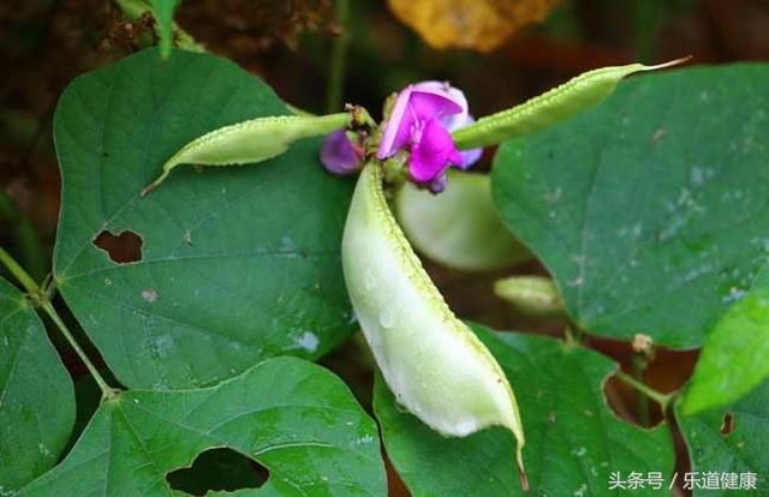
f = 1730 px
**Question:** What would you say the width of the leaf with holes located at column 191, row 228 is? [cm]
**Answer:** 8.3 centimetres

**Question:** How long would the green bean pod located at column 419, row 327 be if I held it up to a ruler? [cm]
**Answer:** 7.6 centimetres

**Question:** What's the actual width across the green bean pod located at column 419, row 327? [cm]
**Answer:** 2.0 centimetres

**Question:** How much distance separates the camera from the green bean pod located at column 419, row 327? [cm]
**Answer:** 39.7 centimetres

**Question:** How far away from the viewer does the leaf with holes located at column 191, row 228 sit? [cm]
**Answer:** 43.5 centimetres

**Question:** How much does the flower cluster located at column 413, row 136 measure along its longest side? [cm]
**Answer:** 3.9 centimetres

